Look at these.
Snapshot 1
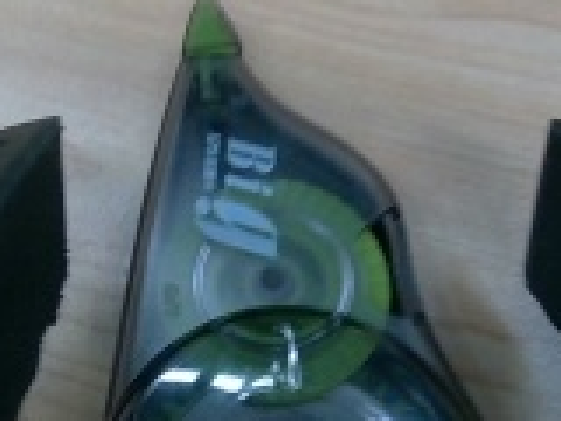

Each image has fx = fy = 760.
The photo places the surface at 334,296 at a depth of 4.0 inches.
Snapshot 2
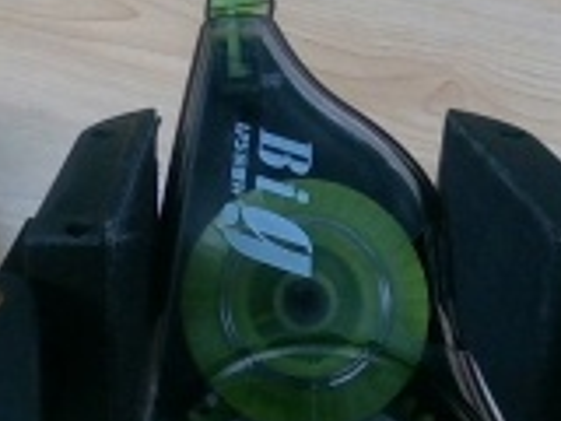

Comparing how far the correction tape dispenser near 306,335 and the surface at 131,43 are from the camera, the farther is the surface at 131,43.
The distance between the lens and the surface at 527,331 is 3.1 inches.
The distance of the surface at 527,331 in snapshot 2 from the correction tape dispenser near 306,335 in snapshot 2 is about 0.9 inches.
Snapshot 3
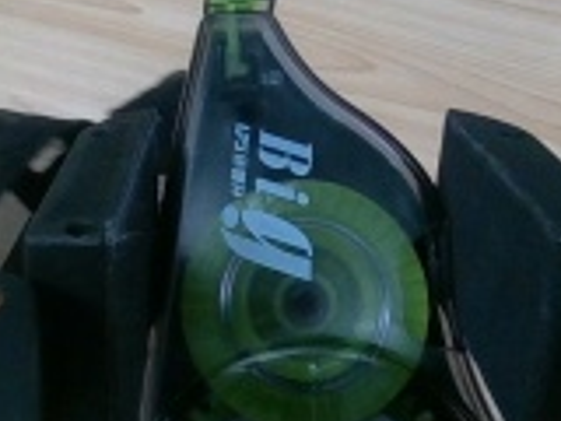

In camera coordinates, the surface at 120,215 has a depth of 3.0 inches.
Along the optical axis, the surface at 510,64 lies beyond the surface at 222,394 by 8.2 inches.
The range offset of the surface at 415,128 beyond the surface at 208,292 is 7.6 inches.
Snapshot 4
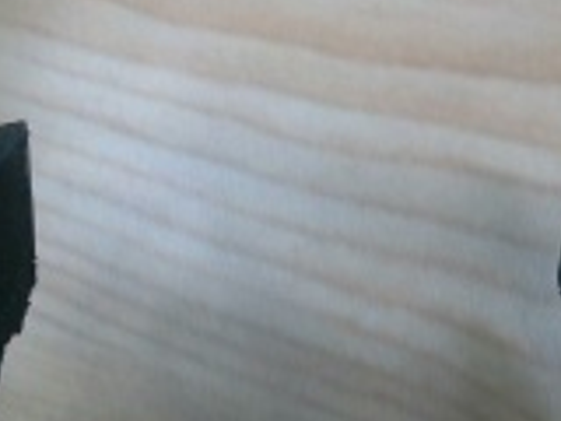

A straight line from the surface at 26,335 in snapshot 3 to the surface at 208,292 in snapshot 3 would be 0.8 inches long.
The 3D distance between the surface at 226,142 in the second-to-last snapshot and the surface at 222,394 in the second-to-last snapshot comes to 1.1 inches.
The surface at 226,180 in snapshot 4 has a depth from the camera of 5.4 inches.
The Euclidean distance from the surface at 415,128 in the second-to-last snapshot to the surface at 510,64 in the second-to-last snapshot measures 1.8 inches.
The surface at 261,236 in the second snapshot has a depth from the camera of 3.1 inches.
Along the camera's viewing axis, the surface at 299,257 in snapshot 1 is 4.1 inches out.
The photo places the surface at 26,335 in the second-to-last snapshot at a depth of 2.5 inches.
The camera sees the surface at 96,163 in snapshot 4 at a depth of 5.6 inches.
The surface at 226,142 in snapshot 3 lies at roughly 3.3 inches from the camera.
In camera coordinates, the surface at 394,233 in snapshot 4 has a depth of 5.2 inches.
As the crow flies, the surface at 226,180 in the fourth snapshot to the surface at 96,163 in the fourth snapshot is 1.0 inches.
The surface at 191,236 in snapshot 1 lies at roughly 4.1 inches from the camera.
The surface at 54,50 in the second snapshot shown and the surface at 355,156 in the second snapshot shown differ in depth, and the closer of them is the surface at 355,156 in the second snapshot shown.
